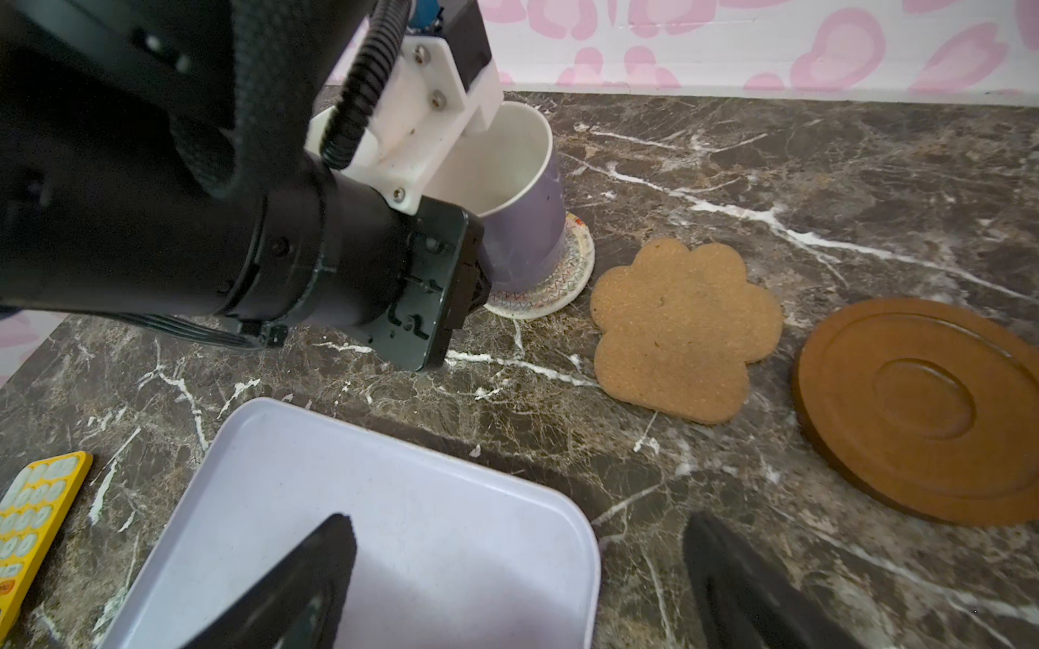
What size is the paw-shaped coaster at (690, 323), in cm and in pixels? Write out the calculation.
True span ≈ 11.8 cm
Edges: (659, 410), (706, 244)
Span in pixels = √((706 − 659)² + (410 − 244)²) = 173 px
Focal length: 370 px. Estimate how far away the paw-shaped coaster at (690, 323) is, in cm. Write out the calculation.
Depth = focal length × true span ÷ span in pixels = 370 × 11.8 ÷ 173 = 25.2 cm
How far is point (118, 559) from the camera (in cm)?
28.5
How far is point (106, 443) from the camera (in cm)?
34.5
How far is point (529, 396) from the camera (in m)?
0.253
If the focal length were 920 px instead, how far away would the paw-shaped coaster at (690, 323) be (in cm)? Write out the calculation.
Depth = focal length × true span ÷ span in pixels = 920 × 11.8 ÷ 173 = 62.8 cm
